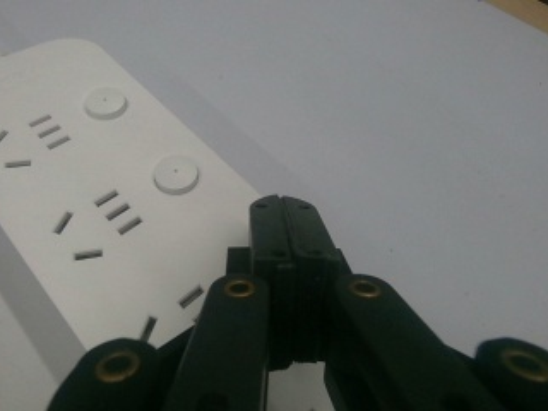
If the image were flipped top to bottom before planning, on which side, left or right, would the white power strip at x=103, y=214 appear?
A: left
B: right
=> A
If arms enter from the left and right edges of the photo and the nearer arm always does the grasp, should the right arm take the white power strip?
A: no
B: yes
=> A
